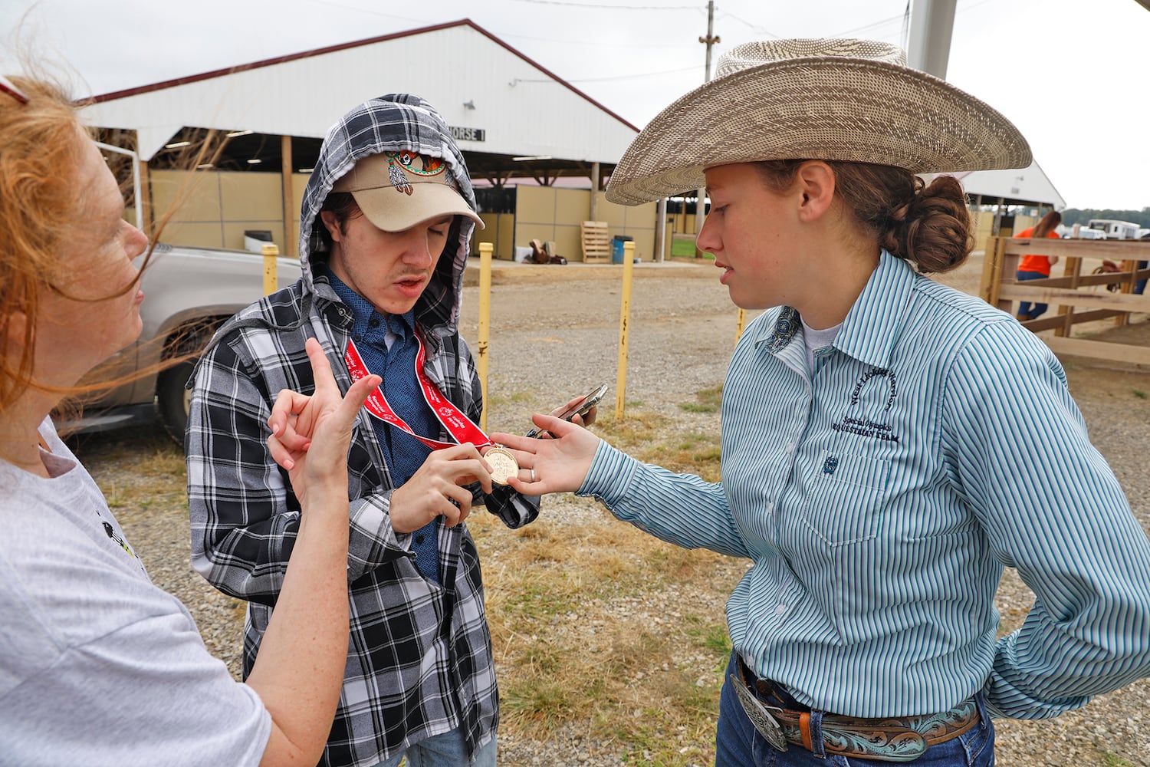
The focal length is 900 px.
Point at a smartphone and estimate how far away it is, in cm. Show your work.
Location: (577, 407)
Opposite edges: (528, 436), (606, 389)
Size in pixels = sqrt((606 - 528)^2 + (436 - 389)^2) = 91 px
Physical size ≈ 10.9 cm
Distance from the camera = focal length * physical size / size in pixels = 900 * 10.9 / 91 = 107.8 cm
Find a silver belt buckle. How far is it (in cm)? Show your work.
Location: (759, 715)
Opposite edges: (731, 675), (784, 750)
Size in pixels = sqrt((784 - 731)^2 + (750 - 675)^2) = 92 px
Physical size ≈ 8.7 cm
Distance from the camera = focal length * physical size / size in pixels = 900 * 8.7 / 92 = 85.1 cm
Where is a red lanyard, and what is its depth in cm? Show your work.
Location: (429, 396)
Opposite edges: (344, 358), (492, 444)
Size in pixels = sqrt((492 - 344)^2 + (444 - 358)^2) = 171 px
Physical size ≈ 18.6 cm
Distance from the camera = focal length * physical size / size in pixels = 900 * 18.6 / 171 = 97.9 cm
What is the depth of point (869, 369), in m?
0.821
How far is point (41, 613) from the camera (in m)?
0.503
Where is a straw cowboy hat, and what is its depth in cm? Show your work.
Location: (814, 119)
Opposite edges: (632, 143), (997, 112)
Size in pixels = sqrt((997 - 632)^2 + (143 - 112)^2) = 366 px
Physical size ≈ 34.6 cm
Distance from the camera = focal length * physical size / size in pixels = 900 * 34.6 / 366 = 85.1 cm
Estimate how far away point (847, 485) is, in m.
0.803
